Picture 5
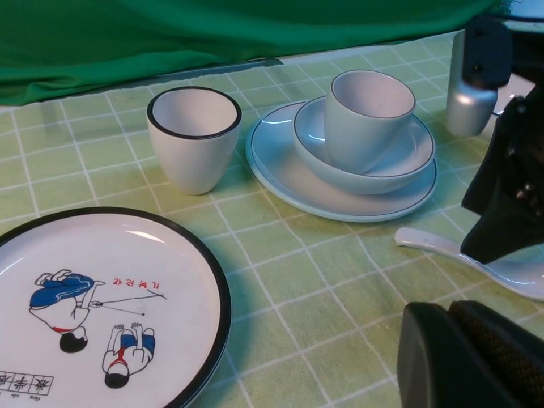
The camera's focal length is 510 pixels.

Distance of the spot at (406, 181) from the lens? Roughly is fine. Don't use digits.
seventeen inches
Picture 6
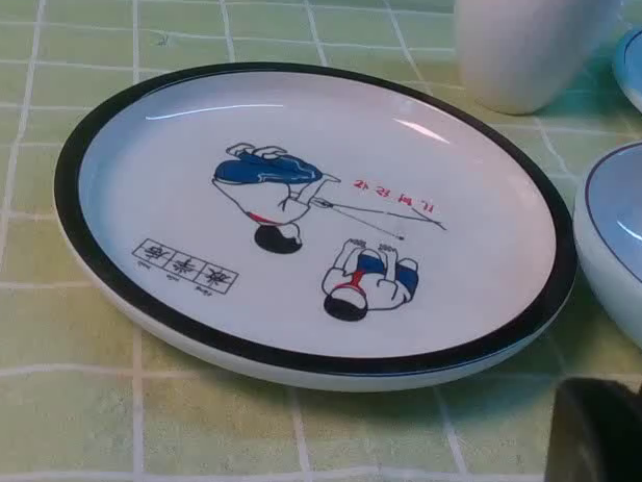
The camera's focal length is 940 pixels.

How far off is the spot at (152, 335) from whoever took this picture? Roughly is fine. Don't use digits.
twelve inches
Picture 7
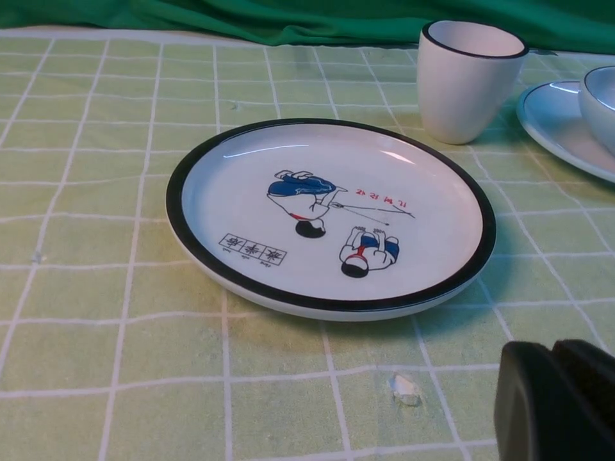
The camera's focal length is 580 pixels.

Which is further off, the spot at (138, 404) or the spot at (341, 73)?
the spot at (341, 73)
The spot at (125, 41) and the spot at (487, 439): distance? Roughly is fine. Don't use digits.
eighteen inches
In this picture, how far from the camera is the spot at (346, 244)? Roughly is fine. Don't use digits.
thirteen inches
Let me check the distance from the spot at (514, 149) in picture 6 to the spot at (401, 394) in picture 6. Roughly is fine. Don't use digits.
five inches
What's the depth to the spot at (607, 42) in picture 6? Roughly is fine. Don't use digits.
twenty-one inches
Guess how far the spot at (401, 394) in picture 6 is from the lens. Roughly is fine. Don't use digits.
twelve inches
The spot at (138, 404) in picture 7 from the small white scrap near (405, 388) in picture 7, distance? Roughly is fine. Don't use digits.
five inches
